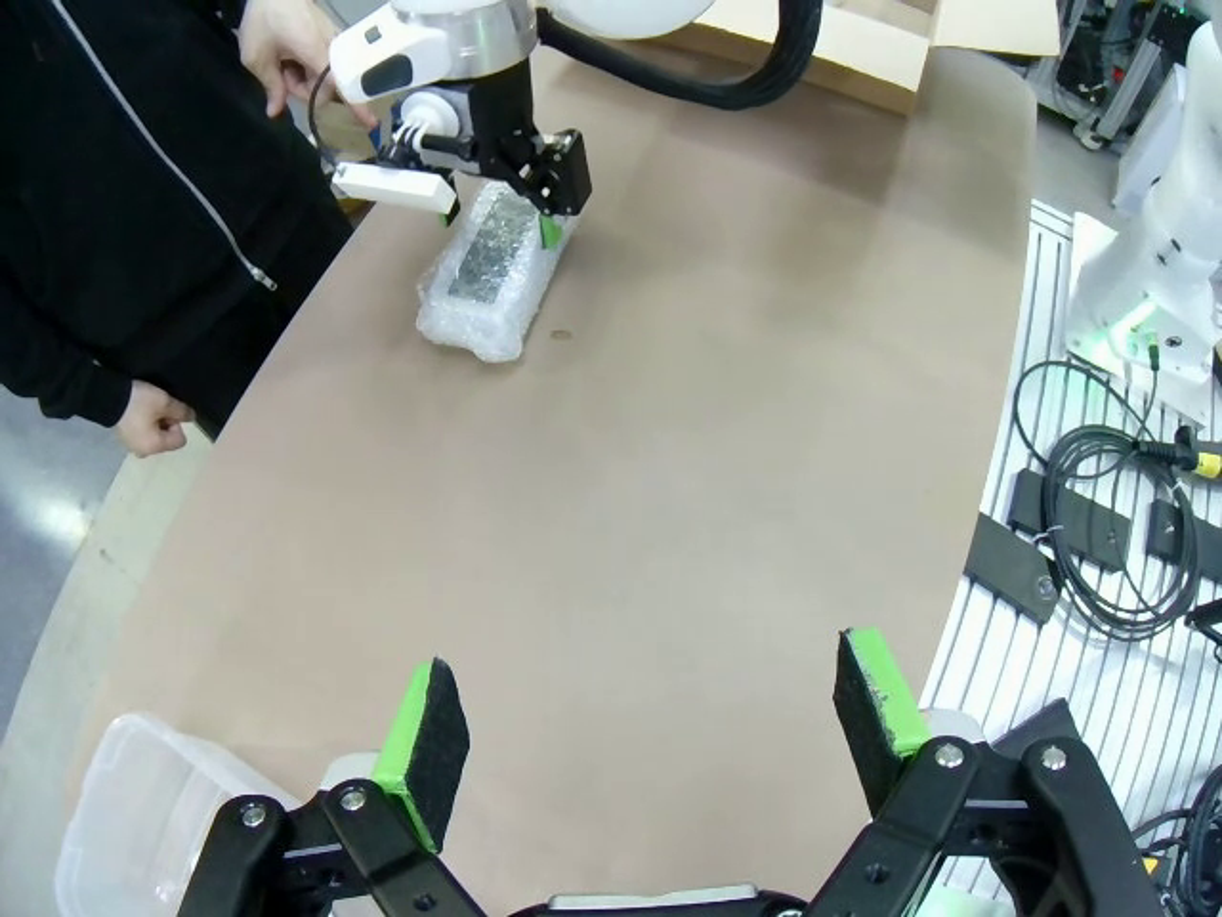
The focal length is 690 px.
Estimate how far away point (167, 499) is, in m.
1.499
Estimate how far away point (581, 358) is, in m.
0.538
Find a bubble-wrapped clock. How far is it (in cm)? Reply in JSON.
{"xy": [487, 277], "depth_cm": 51.2}
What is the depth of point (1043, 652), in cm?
56.4
